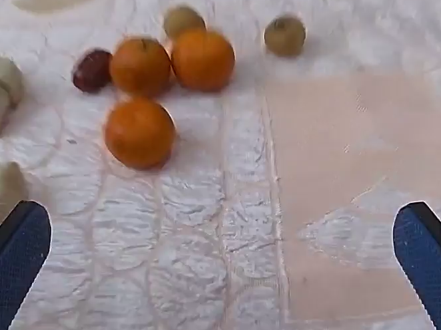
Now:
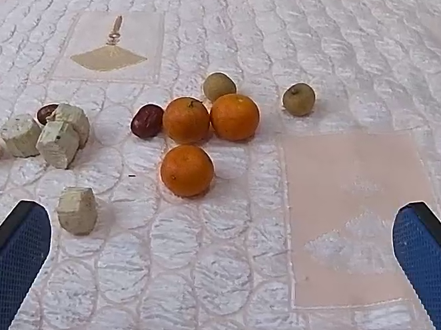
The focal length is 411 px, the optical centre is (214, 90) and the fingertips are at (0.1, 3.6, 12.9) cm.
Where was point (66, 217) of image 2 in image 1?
out of view
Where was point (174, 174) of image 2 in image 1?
[120, 138]
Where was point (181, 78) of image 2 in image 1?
[138, 15]
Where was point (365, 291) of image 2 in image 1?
[383, 292]
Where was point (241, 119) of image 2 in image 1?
[209, 62]
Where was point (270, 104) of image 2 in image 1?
[249, 42]
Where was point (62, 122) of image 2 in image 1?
out of view
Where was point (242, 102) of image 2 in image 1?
[211, 41]
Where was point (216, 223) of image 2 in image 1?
[178, 204]
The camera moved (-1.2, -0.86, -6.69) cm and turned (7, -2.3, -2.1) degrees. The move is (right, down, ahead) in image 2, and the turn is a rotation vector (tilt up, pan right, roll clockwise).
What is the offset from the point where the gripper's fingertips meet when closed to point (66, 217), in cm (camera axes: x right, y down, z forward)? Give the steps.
Match in image 1: out of view, so can't triangulate
Depth by eye ≈ 22.0 cm
Right of the camera ≈ -8.6 cm
Down from the camera ≈ 7.4 cm
From the fingertips = (right, down, depth) - fingertips = (-8.6, 7.4, 22.0) - (0.1, 3.6, 12.9) = (-8.7, 3.8, 9.1) cm
Between the fingers? no
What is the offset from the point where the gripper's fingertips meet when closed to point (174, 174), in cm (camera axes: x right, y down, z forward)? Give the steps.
Match in image 1: (120, 138)
Lens distortion: small
Corrected for the turn = (120, 138) rotated by (-7, 2.3, 2.1) degrees = (133, 186)
Disparity in x = 133 - 174 = -41 px
Pixels from centre = 133 - 214 = -81 px
Depth = (focal length * move right - pixels from centre * move ahead) / disparity = (411 * (-1.2) - (-81) * (-6.69)) / (-41) = (-493.2 - 541.89) / (-41) = -1035.09 / (-41) = 25.2 cm
Right of the camera = (x - centre x) * depth / focal length = (174 - 214) * 25.2 / 411 = -2.5 cm
Down from the camera = (y - centre y) * depth / focal length = (174 - 90) * 25.2 / 411 = 5.2 cm
From the fingertips = (right, down, depth) - fingertips = (-2.5, 5.2, 25.2) - (0.1, 3.6, 12.9) = (-2.6, 1.6, 12.3) cm
Between the fingers? no
